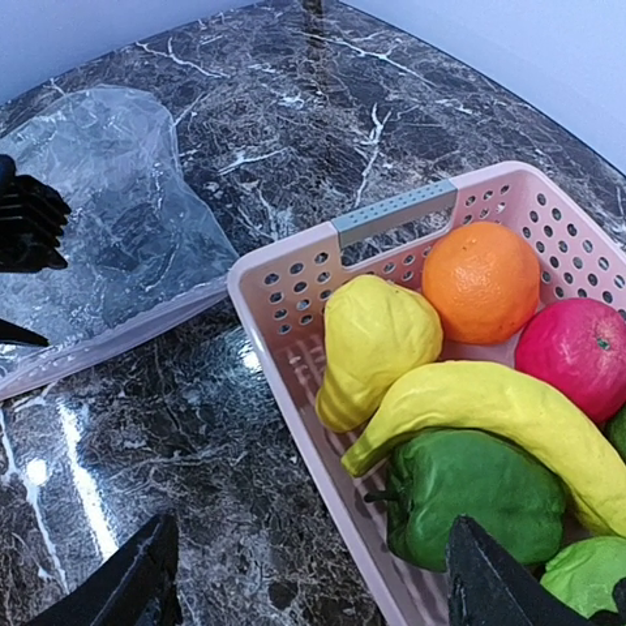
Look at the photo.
Operator: From the camera's view, which side of the red round fruit located at (577, 346) should I push, right or left, to slide it toward the orange located at (481, 277)?
[A] left
[B] right
Robot: [B] right
Operator: If the camera wanted to lean toward the red round fruit located at (577, 346), which way would it lean, left or right?
[A] right
[B] left
Robot: [A] right
Operator: To centre the orange located at (481, 277) in the photo, should the orange located at (481, 277) be slid right or left, as seen from the camera?
[A] right
[B] left
Robot: [B] left
